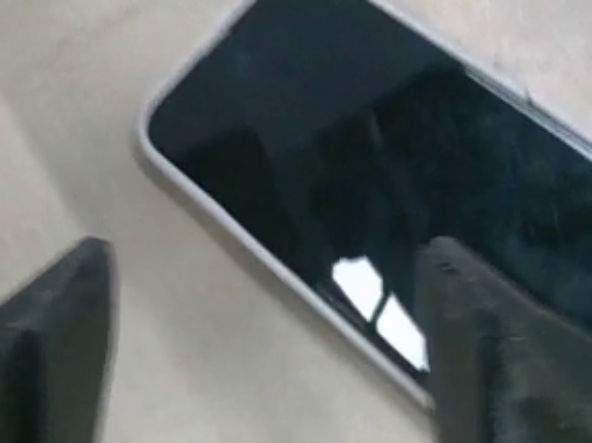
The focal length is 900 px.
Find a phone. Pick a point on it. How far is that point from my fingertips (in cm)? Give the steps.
Where the fingertips would meet: at (265, 255), depth ≈ 15.0 cm
Phone: at (437, 199), depth ≈ 22.4 cm
Ahead = object depth - fingertip depth = 22.4 - 15.0 = 7.4 cm
Right of the fingertips ≈ 4.2 cm
Down from the fingertips ≈ -0.6 cm
Distance = √(ahead² + right² + down²) = √(7.4² + 4.2² + (-0.6)²) = 8.5 cm
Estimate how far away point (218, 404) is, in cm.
23.0
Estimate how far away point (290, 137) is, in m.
0.238
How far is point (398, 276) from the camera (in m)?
0.221
